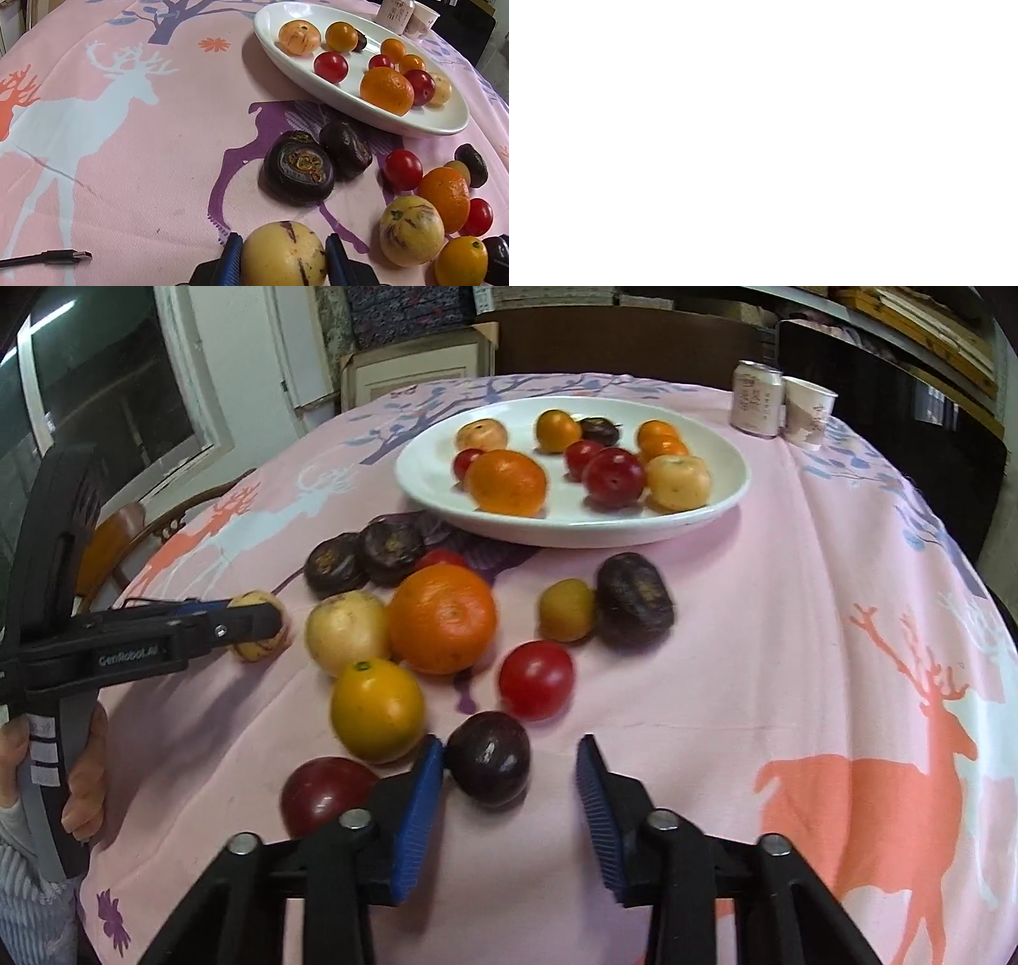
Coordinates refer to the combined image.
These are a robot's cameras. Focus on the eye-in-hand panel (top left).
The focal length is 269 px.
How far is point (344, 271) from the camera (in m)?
0.092
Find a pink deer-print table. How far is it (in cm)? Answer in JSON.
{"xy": [135, 172], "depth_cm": 14.0}
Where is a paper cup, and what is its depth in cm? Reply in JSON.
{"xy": [423, 20], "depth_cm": 43.8}
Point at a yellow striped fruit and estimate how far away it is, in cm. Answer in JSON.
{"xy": [283, 272], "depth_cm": 10.1}
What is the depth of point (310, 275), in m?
0.104
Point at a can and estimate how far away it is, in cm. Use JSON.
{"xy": [395, 9], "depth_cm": 42.1}
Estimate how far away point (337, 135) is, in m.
0.160
